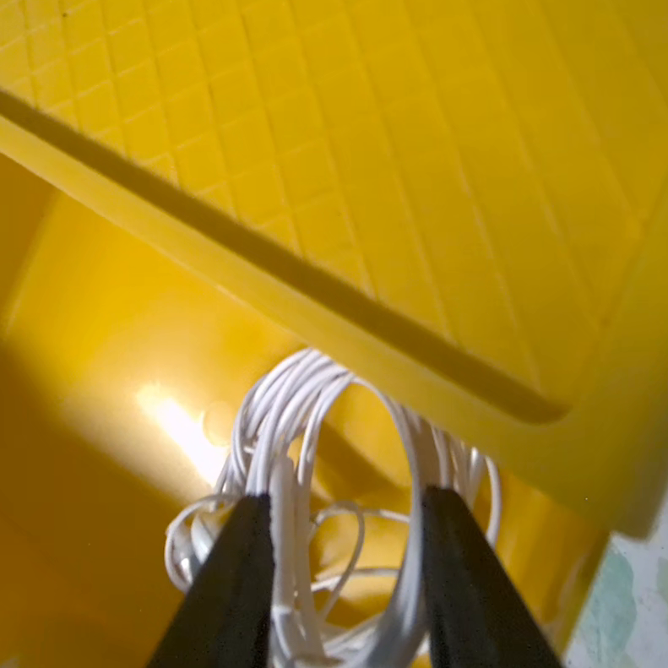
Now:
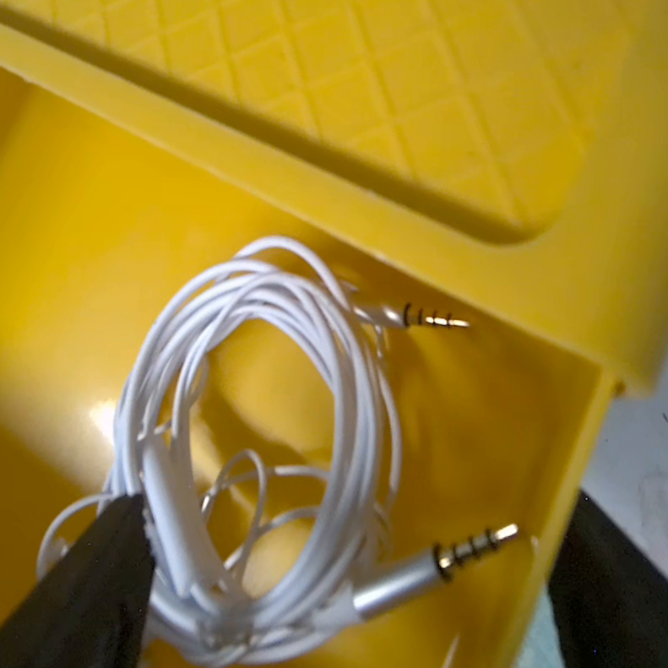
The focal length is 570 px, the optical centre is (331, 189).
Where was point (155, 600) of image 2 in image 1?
[273, 604]
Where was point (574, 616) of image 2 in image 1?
on the gripper
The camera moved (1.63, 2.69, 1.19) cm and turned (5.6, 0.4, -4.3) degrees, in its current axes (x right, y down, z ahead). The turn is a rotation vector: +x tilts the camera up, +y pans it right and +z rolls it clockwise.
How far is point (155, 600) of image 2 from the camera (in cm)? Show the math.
In image 1: (273, 604)
Lens distortion: small, but non-square pixels can throw off triangulation
Depth ≈ 11.4 cm
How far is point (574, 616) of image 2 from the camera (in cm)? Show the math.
In image 1: it moves with the camera, so can't triangulate
Depth ≈ 8.2 cm
